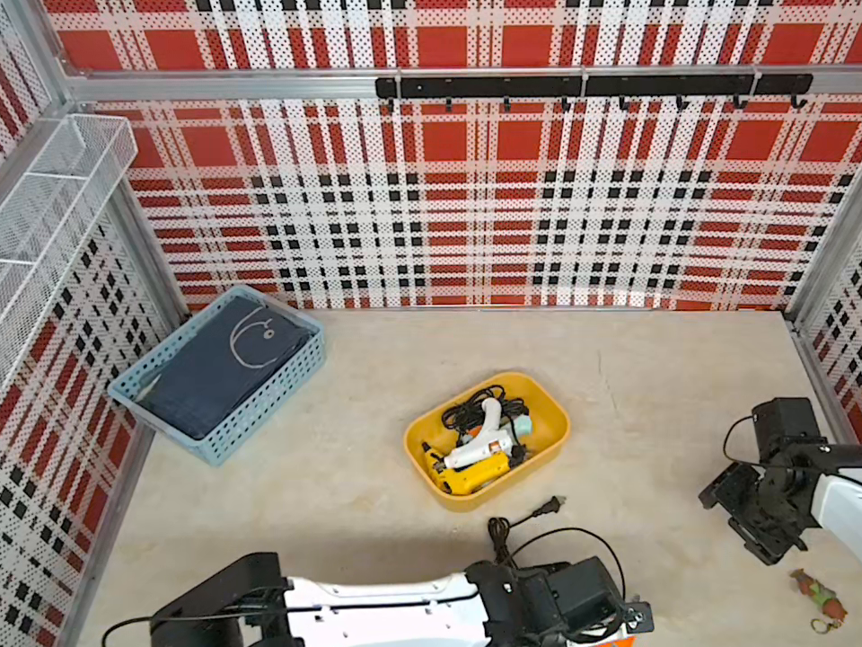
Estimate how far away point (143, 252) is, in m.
1.114
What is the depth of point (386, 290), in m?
1.273
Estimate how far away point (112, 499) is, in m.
1.052
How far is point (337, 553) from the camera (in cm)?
93.0
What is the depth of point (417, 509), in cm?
97.9
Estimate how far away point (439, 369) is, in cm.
116.6
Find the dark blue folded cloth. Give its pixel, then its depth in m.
(246, 340), 1.093 m
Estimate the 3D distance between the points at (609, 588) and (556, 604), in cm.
5.1
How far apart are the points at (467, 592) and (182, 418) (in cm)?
63.5
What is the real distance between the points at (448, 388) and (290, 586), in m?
0.677
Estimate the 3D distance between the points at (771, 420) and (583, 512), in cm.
33.3
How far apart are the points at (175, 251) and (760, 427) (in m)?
0.998
